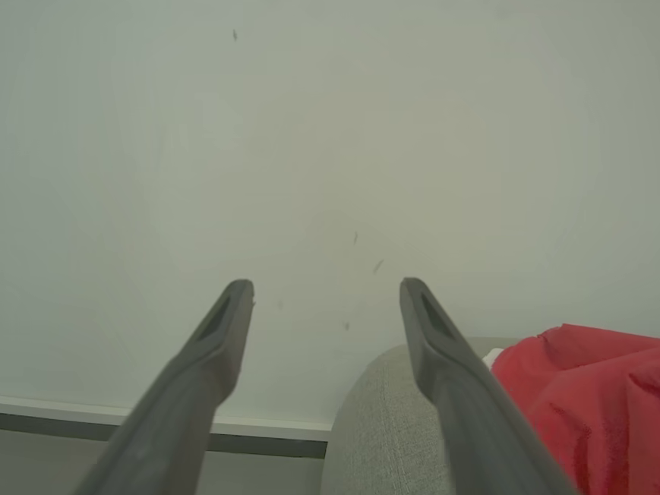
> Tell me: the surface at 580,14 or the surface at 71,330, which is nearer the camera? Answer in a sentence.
Of the surface at 580,14 and the surface at 71,330, nearest the camera position is the surface at 580,14.
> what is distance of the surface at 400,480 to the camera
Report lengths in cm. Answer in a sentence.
The depth of the surface at 400,480 is 21.3 cm.
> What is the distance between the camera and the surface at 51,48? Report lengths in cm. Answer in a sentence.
The distance between the lens and the surface at 51,48 is 40.1 cm.
